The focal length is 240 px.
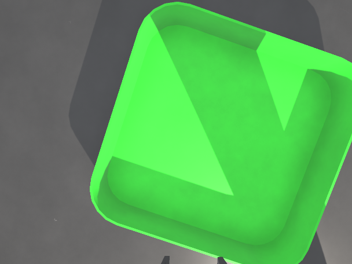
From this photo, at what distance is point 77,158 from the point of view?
365 millimetres

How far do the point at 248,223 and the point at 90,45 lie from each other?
34.9cm

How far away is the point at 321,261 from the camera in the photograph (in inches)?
14.62

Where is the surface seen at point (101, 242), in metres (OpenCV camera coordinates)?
(-0.114, 0.169, 0.373)

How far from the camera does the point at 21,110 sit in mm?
361

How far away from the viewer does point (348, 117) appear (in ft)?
1.012

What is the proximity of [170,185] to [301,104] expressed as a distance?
224mm

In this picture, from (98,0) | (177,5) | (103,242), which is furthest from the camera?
(103,242)

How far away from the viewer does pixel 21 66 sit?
0.357 meters

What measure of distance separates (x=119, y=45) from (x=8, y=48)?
0.160 meters

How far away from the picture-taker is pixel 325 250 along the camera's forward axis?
37.0 cm

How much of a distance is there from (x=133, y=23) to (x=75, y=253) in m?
0.355

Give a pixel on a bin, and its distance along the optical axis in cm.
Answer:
(226, 138), 35.8 cm

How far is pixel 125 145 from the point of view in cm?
36.0

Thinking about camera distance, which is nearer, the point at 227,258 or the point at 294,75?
the point at 227,258

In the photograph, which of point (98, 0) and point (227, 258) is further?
point (98, 0)

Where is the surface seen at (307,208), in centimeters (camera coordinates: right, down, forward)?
(17.7, 10.3, 32.7)

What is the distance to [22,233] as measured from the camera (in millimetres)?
374
